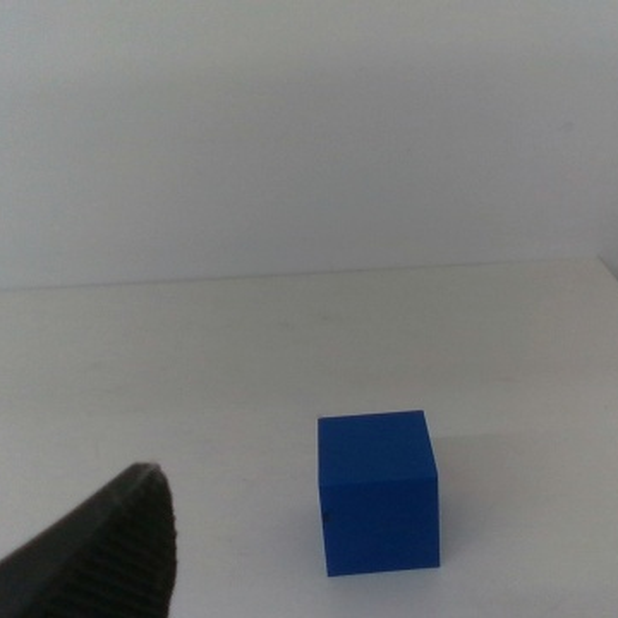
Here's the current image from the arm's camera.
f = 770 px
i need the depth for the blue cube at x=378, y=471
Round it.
32 cm
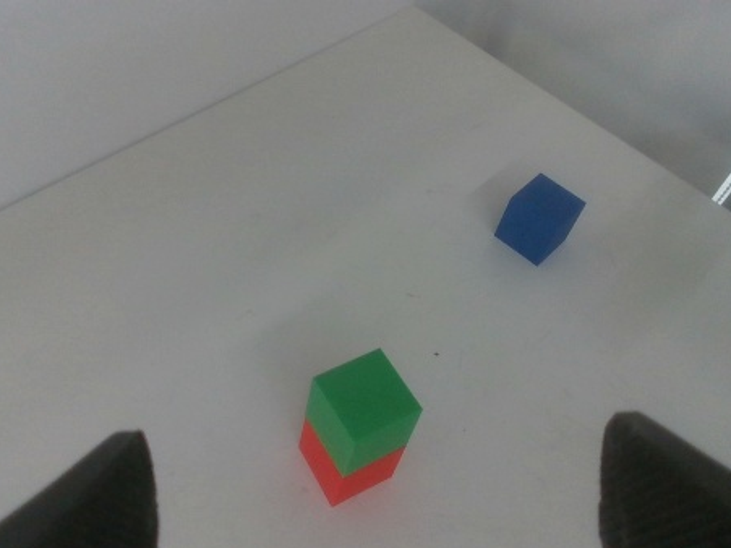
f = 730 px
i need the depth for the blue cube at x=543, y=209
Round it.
64 cm
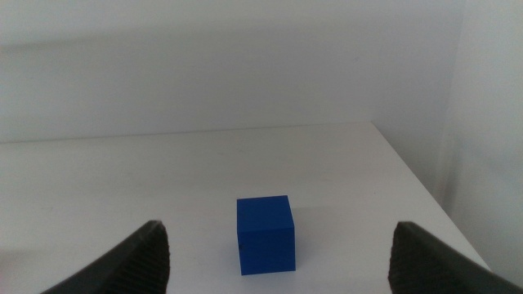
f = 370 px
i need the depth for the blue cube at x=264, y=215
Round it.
33 cm
